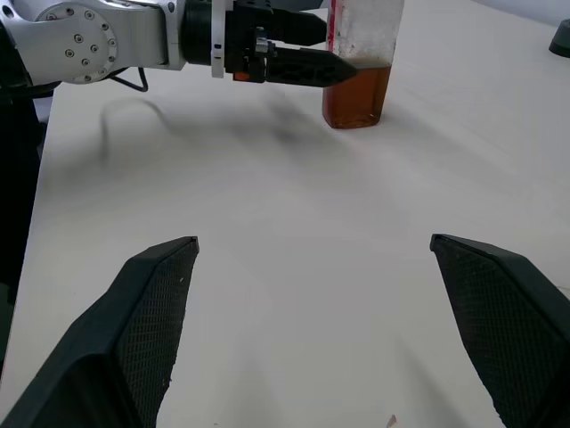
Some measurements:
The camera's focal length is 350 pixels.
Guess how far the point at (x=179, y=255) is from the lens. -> 0.087 m
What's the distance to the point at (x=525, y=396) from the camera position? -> 0.065 m
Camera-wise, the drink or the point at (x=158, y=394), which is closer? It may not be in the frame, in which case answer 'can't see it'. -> the point at (x=158, y=394)
